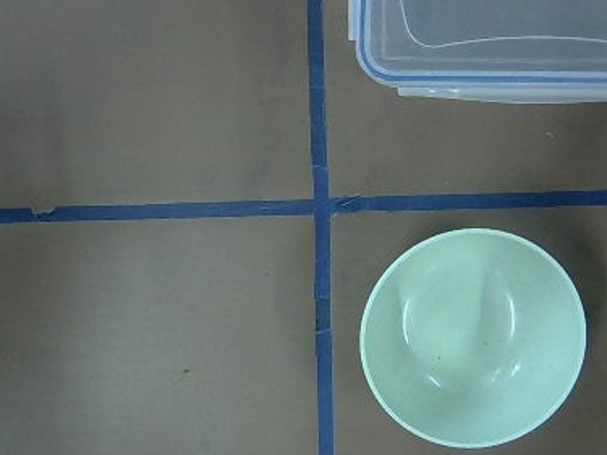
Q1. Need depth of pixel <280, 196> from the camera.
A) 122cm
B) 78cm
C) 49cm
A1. C)

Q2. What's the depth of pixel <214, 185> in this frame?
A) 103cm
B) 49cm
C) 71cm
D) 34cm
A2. B)

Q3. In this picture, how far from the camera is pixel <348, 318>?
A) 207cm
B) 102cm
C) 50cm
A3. C)

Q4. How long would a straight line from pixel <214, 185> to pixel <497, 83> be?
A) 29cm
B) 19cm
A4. B)

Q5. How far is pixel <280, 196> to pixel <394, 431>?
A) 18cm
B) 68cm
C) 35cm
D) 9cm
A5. A)

